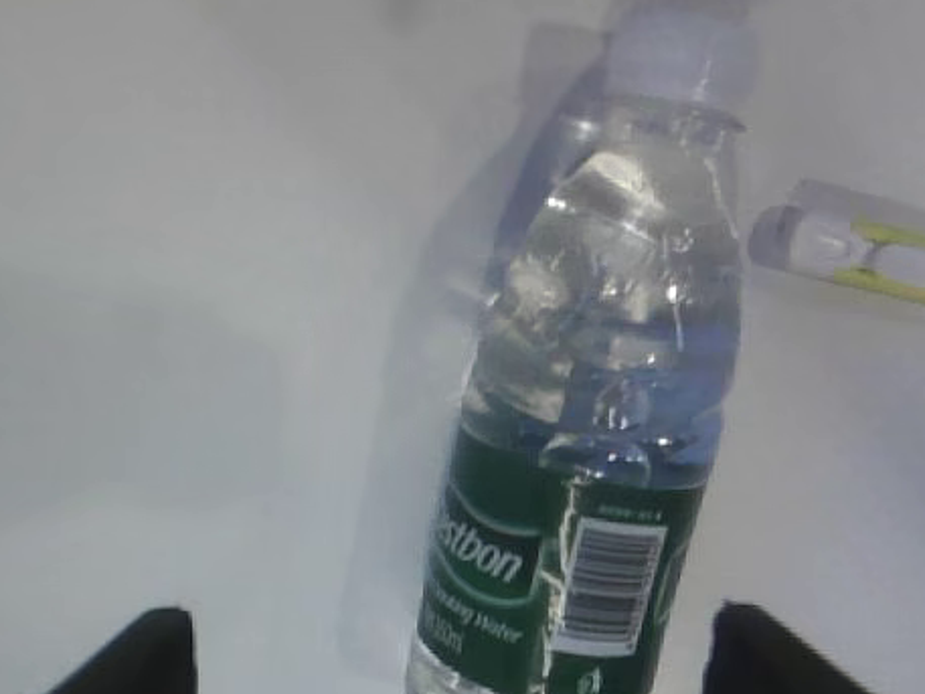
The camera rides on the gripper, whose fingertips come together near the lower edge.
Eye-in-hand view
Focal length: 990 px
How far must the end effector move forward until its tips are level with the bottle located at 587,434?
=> 10.0 centimeters
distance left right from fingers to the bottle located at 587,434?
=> 3.2 centimeters to the right
